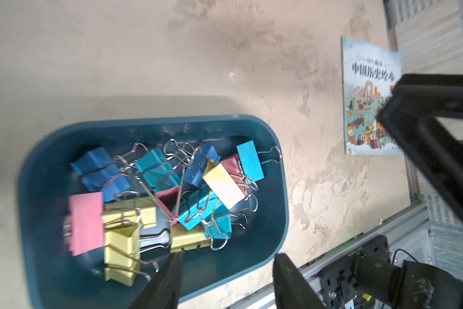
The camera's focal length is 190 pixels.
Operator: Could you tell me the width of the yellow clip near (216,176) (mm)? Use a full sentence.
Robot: To fit around the yellow clip near (216,176), the fingers should spread 25 mm.
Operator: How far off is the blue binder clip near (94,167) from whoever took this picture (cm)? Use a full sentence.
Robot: The z-distance from the camera to the blue binder clip near (94,167) is 18.2 cm.
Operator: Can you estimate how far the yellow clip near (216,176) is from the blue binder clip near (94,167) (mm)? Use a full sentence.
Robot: The actual distance between the blue binder clip near (94,167) and the yellow clip near (216,176) is close to 121 mm.
